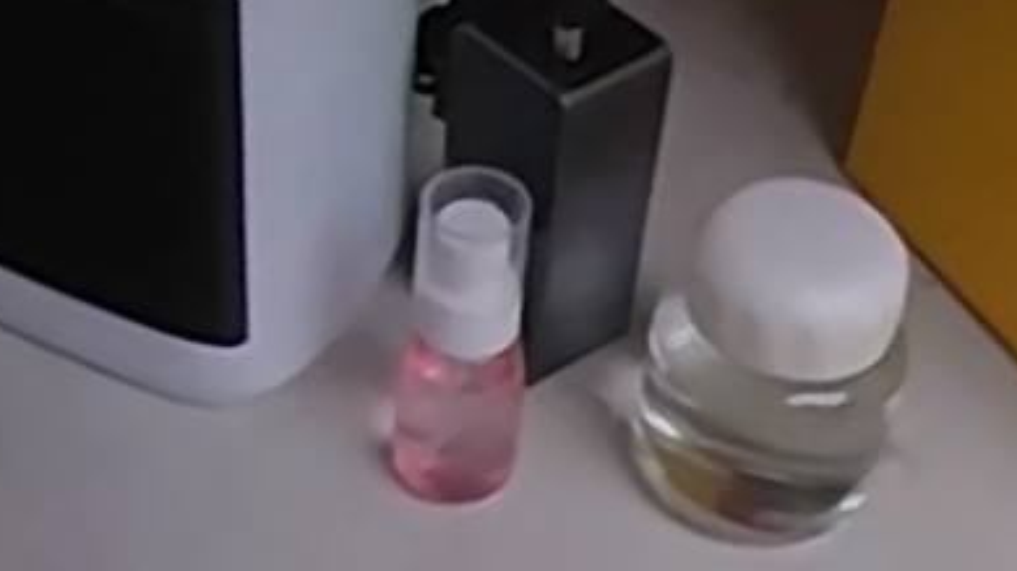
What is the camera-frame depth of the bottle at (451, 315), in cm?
54.4
